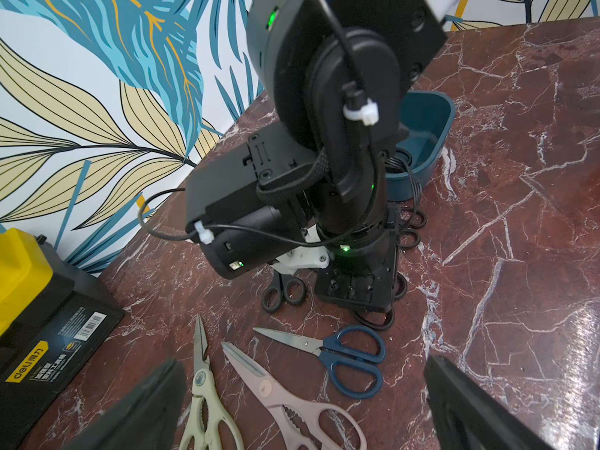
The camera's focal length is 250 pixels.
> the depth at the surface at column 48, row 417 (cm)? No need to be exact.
The depth is 38 cm.
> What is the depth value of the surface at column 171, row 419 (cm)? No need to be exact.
Depth: 9 cm.
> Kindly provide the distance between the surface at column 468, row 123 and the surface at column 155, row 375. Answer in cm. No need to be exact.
Somewhere around 49 cm.
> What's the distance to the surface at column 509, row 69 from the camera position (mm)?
The surface at column 509, row 69 sits about 425 mm away.
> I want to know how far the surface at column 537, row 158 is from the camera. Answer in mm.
The surface at column 537, row 158 sits about 325 mm away.
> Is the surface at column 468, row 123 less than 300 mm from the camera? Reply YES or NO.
NO
